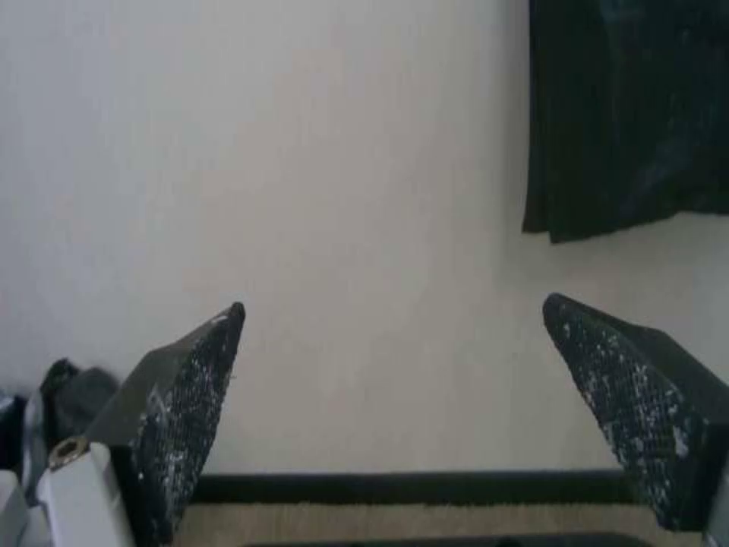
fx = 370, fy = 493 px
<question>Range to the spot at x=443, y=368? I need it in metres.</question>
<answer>Maybe 0.585 metres.</answer>
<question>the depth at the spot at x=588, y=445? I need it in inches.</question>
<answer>It's roughly 23.9 inches from the lens.</answer>
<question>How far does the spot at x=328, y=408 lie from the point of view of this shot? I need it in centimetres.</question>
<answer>60.5 centimetres.</answer>
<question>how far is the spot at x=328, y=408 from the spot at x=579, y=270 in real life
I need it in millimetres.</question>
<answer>Around 409 millimetres, point to point.</answer>
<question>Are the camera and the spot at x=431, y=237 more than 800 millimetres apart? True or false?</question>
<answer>False.</answer>
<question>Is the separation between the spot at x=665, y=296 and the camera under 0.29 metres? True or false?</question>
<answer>False.</answer>
